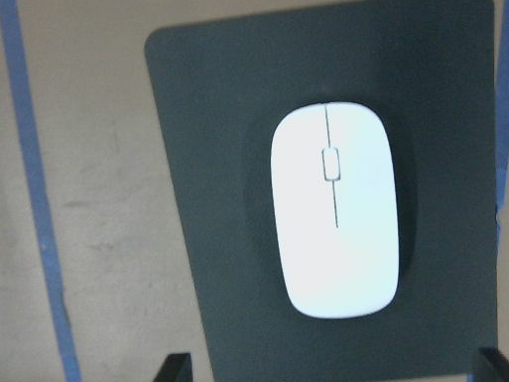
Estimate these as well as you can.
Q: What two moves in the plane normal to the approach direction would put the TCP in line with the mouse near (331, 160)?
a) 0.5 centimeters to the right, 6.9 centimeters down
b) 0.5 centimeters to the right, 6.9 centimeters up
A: b) 0.5 centimeters to the right, 6.9 centimeters up
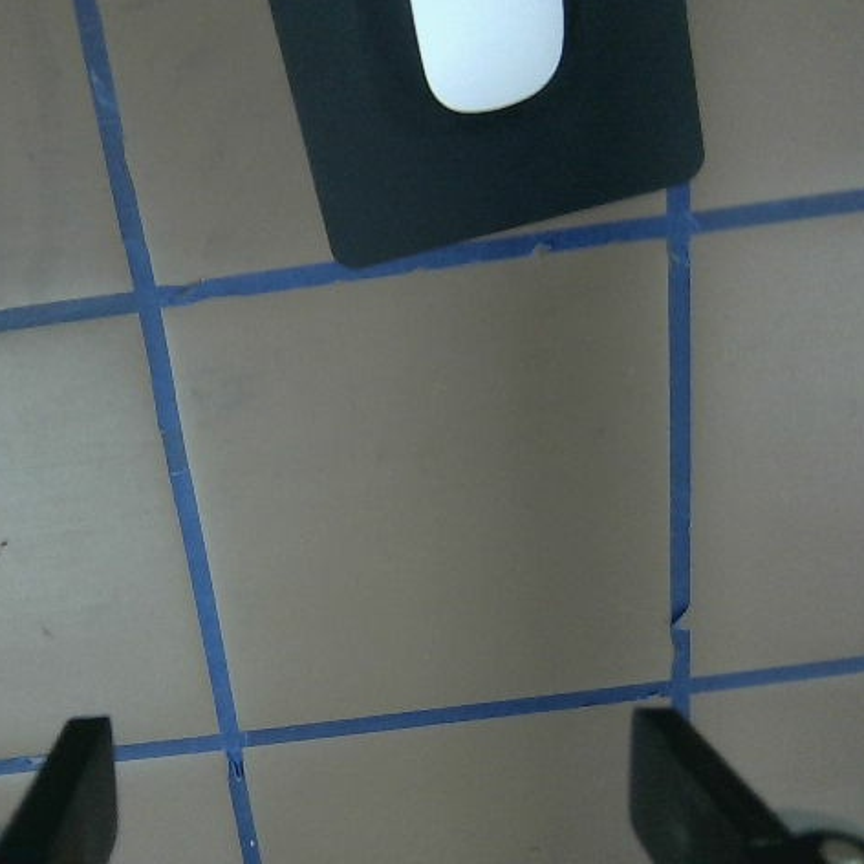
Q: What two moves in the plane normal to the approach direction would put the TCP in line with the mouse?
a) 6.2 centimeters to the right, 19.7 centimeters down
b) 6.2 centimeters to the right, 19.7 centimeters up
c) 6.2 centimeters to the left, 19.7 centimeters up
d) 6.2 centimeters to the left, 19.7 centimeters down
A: b) 6.2 centimeters to the right, 19.7 centimeters up
